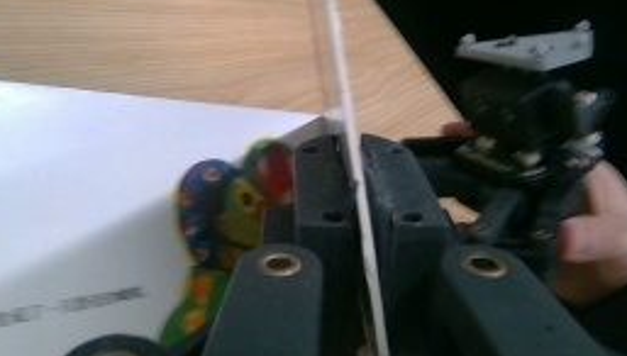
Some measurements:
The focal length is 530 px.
Question: Report the depth value at the point at [352, 45]. Give it in cm. Answer in a sentence.
Answer: From where the picture was taken, the point at [352, 45] is about 44.3 cm away.

Question: Estimate the distance that separates the point at [447, 28] and the point at [352, 45]. Give it in cm. Answer in a sentence.
Answer: Taking depth into account, the point at [447, 28] and the point at [352, 45] are 84.3 cm apart.

Question: Distance of the point at [513, 89] from the lens? Give it in cm. Answer in a sentence.
Answer: The distance between the lens and the point at [513, 89] is 24.1 cm.

Question: Along the viewing direction, how far away is the point at [447, 28]? Give it in cm. Answer in a sentence.
Answer: The distance between the lens and the point at [447, 28] is 120.6 cm.

Question: Which is nearest the camera out of the point at [186, 3] and the point at [142, 67]? Answer in a sentence.
Answer: Between the point at [142, 67] and the point at [186, 3], the nearer to the camera turns out to be the point at [142, 67].

Question: I'd like the distance from the camera to the point at [596, 220]. Give it in cm. Answer in a sentence.
Answer: Relative to the camera, the point at [596, 220] sits at a depth of 23.5 cm.

Question: What depth would a depth sensor at the camera report for the point at [550, 101]? Give it in cm. Answer in a sentence.
Answer: From the lens, the point at [550, 101] is about 23.6 cm away.

Question: If you measured straight from the point at [596, 220] to the point at [186, 3] with a ruler, what would you get? Give it in cm. Answer in a sentence.
Answer: A string stretched from the point at [596, 220] to the point at [186, 3] would measure 24.2 cm.

